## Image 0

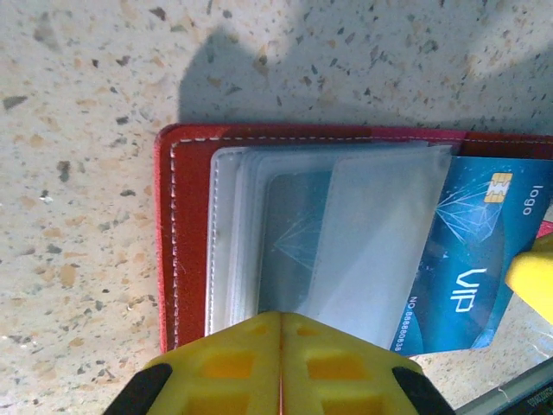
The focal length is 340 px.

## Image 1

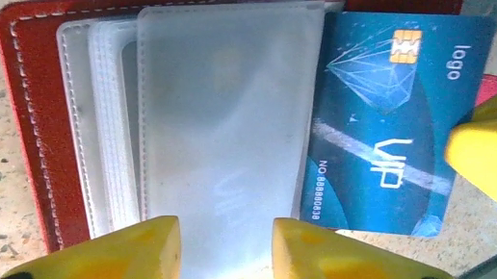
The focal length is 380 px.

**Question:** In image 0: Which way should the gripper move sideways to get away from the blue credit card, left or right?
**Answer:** left

